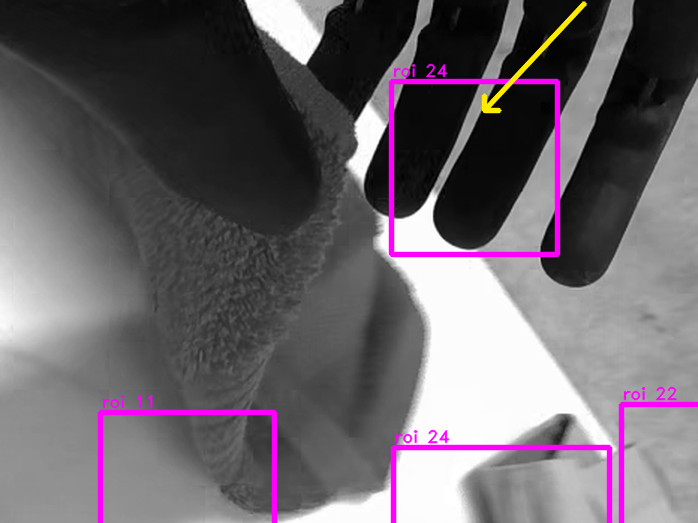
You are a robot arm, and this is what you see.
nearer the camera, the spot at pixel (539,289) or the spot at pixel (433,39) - The spot at pixel (433,39)
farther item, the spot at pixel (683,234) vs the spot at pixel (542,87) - The spot at pixel (683,234)
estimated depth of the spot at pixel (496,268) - 647 millimeters
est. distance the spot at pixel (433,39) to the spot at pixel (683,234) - 522 millimeters
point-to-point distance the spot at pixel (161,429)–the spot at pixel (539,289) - 495 millimeters
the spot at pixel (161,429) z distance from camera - 222 millimeters
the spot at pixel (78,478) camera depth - 194 millimeters
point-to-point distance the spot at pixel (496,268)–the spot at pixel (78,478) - 522 millimeters
